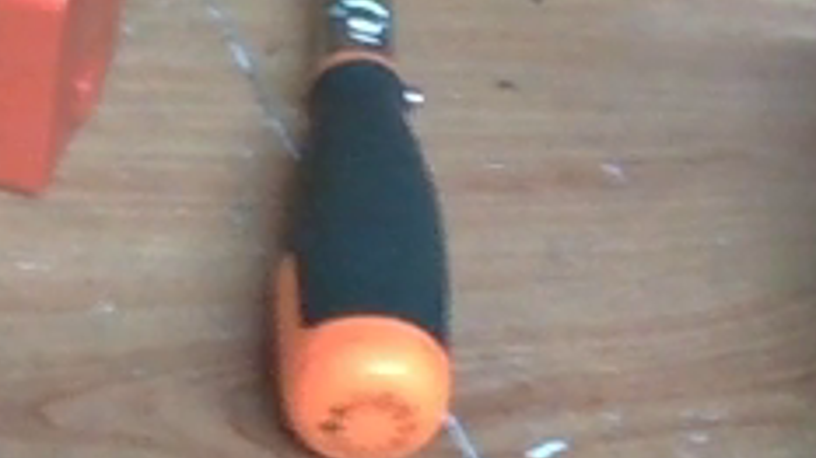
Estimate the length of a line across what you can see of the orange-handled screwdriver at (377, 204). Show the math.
Real size ≈ 3.4 cm
Opposite edges: (285, 204), (439, 204)
Size in pixels = 439 - 285 = 154 px
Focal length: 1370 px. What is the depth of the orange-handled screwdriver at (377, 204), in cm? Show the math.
Depth = focal length * real size / size in pixels = 1370 * 3.4 / 154 = 30.2 cm
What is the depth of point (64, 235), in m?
0.31
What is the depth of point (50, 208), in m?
0.31
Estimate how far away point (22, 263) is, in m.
0.30
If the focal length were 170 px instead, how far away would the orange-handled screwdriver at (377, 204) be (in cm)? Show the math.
Depth = focal length * real size / size in pixels = 170 * 3.4 / 154 = 3.8 cm
